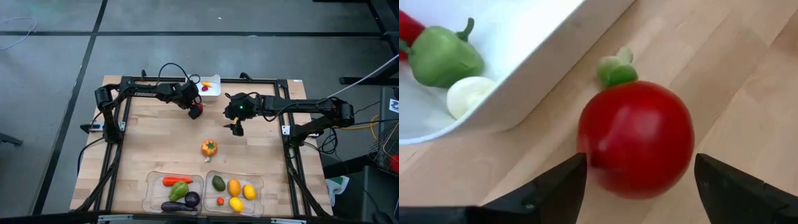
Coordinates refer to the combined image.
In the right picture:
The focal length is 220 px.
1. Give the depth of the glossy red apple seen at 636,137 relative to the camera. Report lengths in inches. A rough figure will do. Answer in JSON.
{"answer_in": 4}
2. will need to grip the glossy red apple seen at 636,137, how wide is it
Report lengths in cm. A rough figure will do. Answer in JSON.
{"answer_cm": 6}
